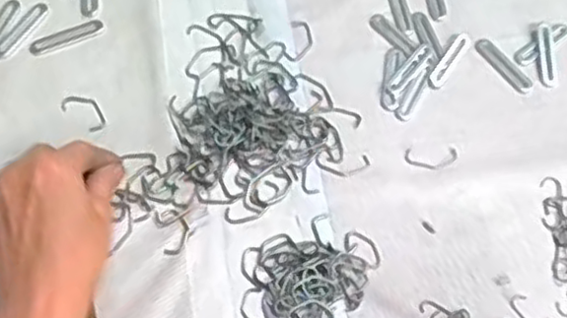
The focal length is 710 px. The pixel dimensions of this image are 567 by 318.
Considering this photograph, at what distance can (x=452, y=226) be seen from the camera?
502mm

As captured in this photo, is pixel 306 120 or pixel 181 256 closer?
pixel 181 256

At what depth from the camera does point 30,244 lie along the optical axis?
1.197 ft

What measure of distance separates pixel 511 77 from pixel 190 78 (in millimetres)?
256

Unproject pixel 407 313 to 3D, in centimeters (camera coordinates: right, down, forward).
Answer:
(8.4, 10.5, 47.0)

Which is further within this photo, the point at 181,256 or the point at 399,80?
the point at 399,80

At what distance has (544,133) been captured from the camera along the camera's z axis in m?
0.542

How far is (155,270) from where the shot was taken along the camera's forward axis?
483mm

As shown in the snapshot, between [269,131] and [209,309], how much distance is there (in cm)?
14.0

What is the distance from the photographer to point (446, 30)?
0.586 meters

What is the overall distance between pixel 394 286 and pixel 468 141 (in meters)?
0.134

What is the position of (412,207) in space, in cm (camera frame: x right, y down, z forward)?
(9.3, 3.5, 50.6)

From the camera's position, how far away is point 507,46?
575 millimetres

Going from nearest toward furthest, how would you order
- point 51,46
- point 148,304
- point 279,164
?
point 148,304, point 279,164, point 51,46

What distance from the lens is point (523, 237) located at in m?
0.498

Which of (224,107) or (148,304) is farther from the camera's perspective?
(224,107)

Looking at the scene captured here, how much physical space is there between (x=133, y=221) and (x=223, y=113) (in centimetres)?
10.4

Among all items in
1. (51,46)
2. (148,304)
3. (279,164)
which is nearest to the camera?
(148,304)

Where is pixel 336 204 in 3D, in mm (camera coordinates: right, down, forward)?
(39, 33, 507)

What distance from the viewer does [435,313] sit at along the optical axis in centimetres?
46.7

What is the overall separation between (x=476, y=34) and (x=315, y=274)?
9.80 inches

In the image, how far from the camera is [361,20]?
589mm

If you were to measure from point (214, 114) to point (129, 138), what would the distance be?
0.214ft
